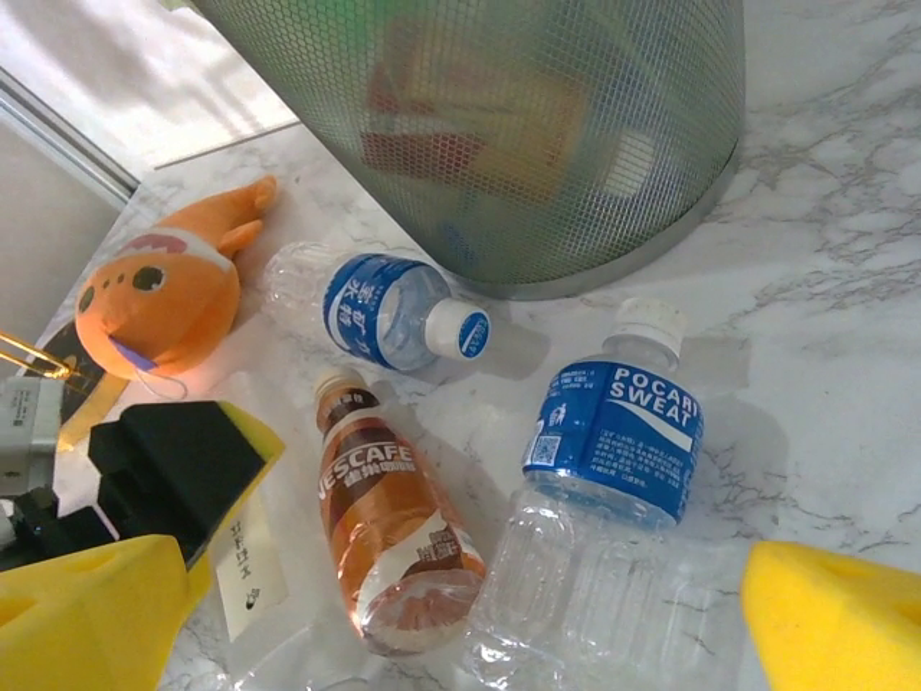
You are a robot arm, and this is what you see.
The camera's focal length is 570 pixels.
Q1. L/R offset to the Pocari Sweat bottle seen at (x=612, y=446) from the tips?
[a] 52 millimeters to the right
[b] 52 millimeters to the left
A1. [a] 52 millimeters to the right

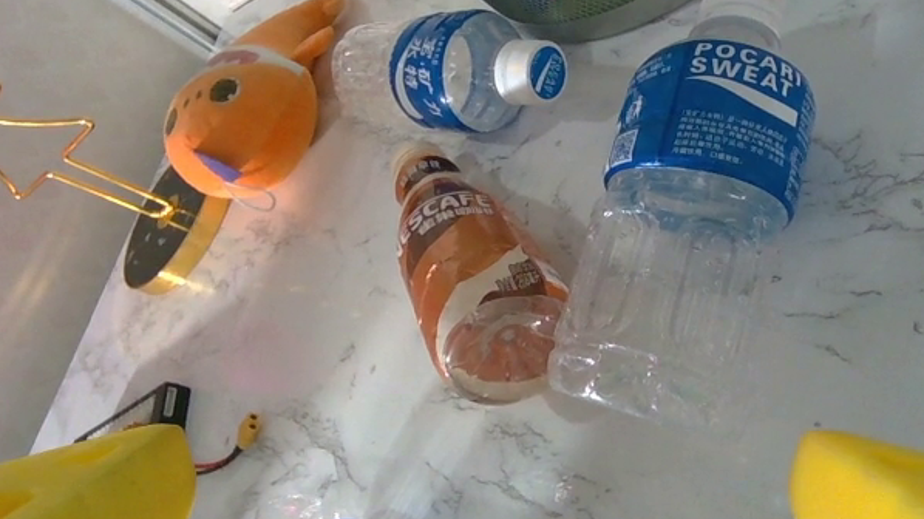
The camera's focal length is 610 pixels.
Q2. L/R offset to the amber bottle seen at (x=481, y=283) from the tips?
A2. 4 millimeters to the left.

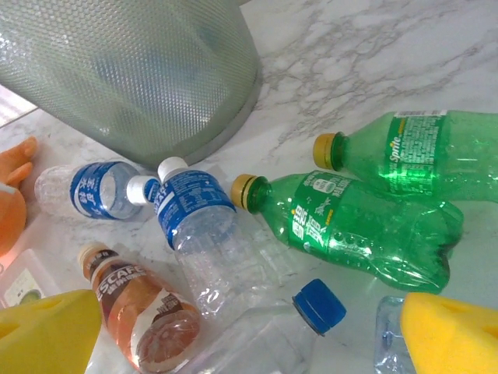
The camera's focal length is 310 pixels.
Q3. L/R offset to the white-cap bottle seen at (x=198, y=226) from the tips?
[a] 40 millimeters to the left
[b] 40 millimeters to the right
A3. [a] 40 millimeters to the left

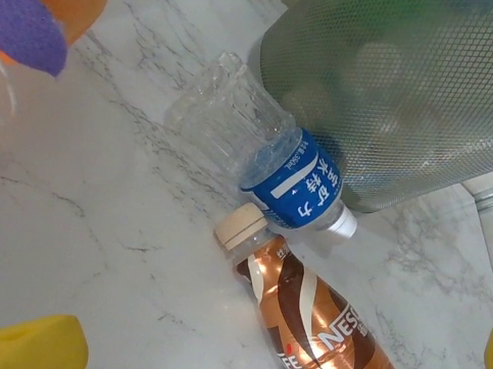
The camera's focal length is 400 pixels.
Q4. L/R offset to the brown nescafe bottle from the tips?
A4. 19 millimeters to the right.

